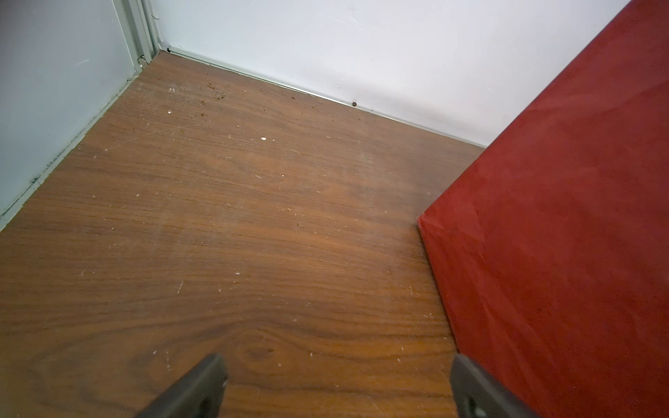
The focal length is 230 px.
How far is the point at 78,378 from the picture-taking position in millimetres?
136

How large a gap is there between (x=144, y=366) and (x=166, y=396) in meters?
0.111

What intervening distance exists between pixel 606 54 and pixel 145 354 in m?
0.330

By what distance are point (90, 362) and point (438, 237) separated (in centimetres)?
28.8

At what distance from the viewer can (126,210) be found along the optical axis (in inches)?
7.90

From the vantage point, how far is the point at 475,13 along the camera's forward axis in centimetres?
35.9

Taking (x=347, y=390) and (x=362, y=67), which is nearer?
(x=347, y=390)

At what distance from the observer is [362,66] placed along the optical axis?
15.92 inches

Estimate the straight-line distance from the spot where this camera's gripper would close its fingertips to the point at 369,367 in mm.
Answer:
110

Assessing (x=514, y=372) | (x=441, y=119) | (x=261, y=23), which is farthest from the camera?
(x=441, y=119)

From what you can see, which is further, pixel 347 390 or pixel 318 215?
pixel 318 215

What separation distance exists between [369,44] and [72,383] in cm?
47.9

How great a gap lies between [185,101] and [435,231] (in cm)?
34.3

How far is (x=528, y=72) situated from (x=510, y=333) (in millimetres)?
479

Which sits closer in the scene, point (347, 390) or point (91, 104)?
point (347, 390)

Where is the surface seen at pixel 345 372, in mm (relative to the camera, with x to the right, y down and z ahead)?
(8, 109, 176)

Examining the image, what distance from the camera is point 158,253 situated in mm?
187

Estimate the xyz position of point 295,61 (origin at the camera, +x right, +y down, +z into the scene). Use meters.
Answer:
(-0.065, -0.248, 0.395)

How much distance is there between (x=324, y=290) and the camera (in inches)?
8.22

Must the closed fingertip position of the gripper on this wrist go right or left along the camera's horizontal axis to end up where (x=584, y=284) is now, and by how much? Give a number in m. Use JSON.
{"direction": "right", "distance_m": 0.142}

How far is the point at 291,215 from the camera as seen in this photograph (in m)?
0.246

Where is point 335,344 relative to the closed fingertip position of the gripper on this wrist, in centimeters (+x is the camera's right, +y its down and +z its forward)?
(0.1, 4.4, 9.1)

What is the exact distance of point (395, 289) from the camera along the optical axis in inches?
9.05

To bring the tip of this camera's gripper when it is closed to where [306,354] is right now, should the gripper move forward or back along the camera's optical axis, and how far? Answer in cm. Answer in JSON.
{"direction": "forward", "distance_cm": 8.1}

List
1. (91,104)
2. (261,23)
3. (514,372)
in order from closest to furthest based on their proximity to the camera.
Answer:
(514,372) < (91,104) < (261,23)

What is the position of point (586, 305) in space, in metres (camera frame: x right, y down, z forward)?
(0.141, 0.045, 0.130)

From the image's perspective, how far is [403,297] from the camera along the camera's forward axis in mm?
227
